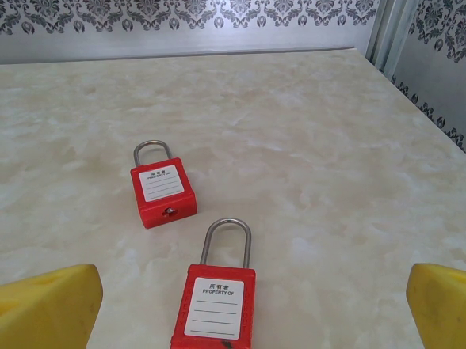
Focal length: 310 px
Moving the steel shackle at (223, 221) toward the white label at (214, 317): up or down, as seen in the picture? Answer in JSON.
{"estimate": "down"}
To avoid a collision with the steel shackle, should the gripper sidestep left or right? Answer in JSON.
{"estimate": "right"}
gripper left or right of the white label? Answer in JSON.
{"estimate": "right"}
